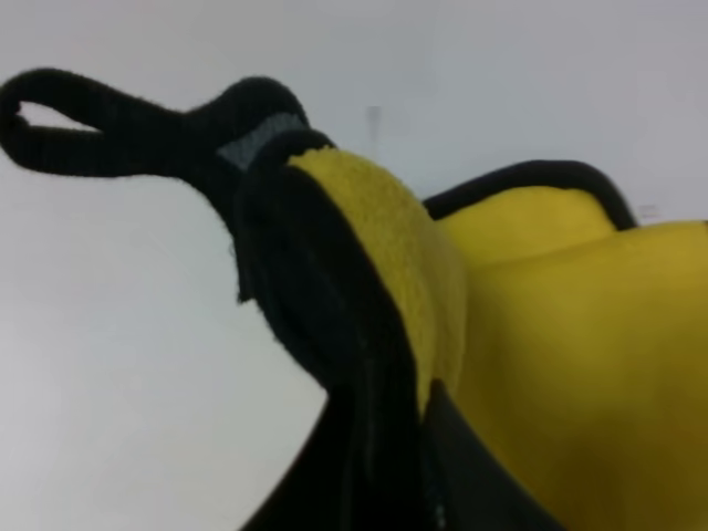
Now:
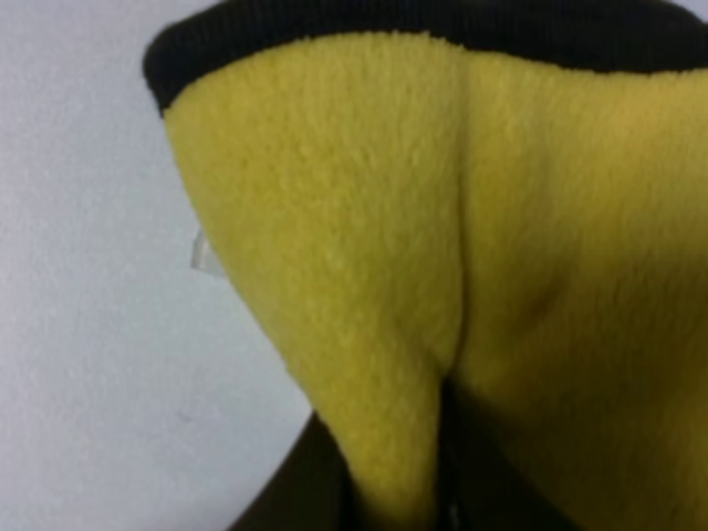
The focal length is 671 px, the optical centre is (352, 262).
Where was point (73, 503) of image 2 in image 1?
[314, 395]
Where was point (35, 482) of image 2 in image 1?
[297, 386]
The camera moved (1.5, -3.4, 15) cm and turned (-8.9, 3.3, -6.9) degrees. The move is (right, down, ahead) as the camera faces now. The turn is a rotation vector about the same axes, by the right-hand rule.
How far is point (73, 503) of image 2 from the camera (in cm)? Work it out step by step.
Match in image 1: (314, 395)
Lens distortion: small
Corrected for the turn = (314, 395) rotated by (8.9, -3.3, 6.9) degrees = (267, 282)
Parallax in y = 282 - 503 = -221 px
Pixels from centre = 282 - 262 = 20 px
Depth = (focal length · move down - pixels from centre · move ahead) / parallax = (671 · (-3.4) - 20 · 15) / (-221) = (-2281.4 - 300) / (-221) = -2581.4 / (-221) = 11.7 cm
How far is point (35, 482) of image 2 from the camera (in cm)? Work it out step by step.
Match in image 1: (297, 386)
Lens distortion: small
Corrected for the turn = (297, 386) rotated by (8.9, -3.3, 6.9) degrees = (251, 271)
Parallax in x = 251 - 35 = 216 px
Pixels from centre = 251 - 352 = -101 px
Depth = (focal length · move right - pixels from centre · move ahead) / parallax = (671 · 1.5 - (-101) · 15) / 216 = (1006.5 - (-1515)) / 216 = 2521.5 / 216 = 11.7 cm
